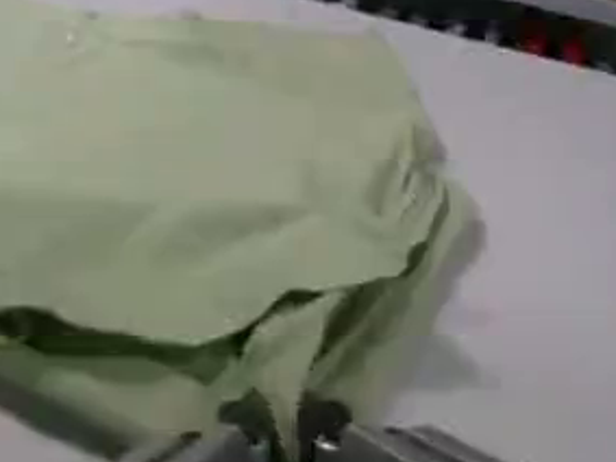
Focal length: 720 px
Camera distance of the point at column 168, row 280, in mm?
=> About 291 millimetres
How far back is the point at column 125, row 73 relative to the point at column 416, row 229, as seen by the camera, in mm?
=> About 101 millimetres
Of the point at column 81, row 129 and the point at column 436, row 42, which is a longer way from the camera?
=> The point at column 436, row 42
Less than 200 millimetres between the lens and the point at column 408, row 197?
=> No
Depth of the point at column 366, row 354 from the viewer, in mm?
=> About 283 millimetres
